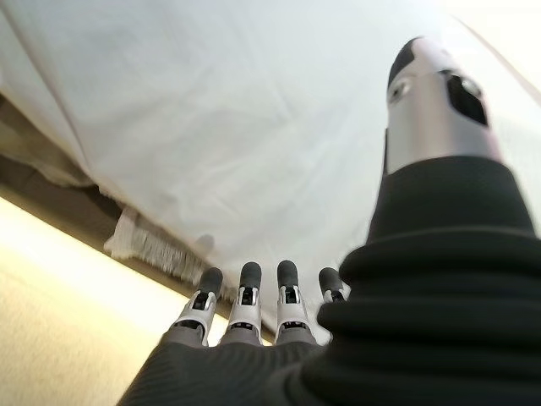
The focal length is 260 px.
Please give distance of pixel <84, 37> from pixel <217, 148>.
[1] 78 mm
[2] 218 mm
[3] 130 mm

3

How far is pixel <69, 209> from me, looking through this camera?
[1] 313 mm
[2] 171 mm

1

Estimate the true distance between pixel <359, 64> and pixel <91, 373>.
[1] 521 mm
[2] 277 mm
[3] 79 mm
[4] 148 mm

1

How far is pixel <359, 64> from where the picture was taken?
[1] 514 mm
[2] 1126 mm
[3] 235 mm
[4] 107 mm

3

